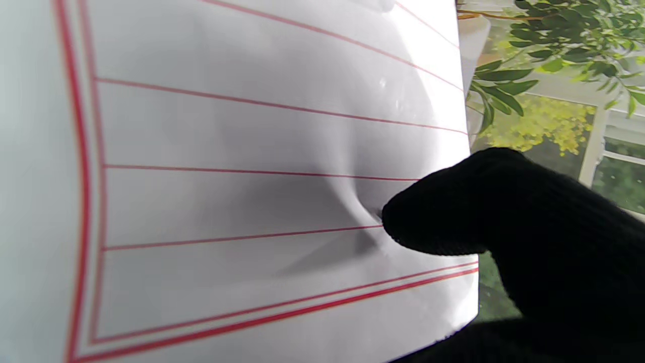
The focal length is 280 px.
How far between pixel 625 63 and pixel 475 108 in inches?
10.37

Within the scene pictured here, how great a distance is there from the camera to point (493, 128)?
0.51 m

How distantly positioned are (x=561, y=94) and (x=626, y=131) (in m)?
0.12

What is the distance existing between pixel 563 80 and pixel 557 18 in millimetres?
161

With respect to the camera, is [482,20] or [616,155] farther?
[482,20]

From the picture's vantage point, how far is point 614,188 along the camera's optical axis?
437 millimetres

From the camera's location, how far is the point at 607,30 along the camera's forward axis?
513mm

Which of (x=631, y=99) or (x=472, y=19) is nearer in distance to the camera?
(x=631, y=99)

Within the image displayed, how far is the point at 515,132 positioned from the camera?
0.49 m

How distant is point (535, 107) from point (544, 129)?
4.4cm

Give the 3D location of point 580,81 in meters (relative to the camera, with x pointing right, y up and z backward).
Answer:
(0.452, 0.175, -0.488)

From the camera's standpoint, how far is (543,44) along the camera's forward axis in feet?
1.75

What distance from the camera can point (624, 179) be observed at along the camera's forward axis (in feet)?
1.43

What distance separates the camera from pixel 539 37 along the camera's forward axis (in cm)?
54.1

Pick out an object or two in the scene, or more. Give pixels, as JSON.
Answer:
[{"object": "sheet", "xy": [262, 166]}]

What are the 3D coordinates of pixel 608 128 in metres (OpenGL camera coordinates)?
(0.473, 0.085, -0.457)

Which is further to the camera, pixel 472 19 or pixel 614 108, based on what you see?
pixel 472 19

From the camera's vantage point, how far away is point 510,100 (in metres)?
0.51
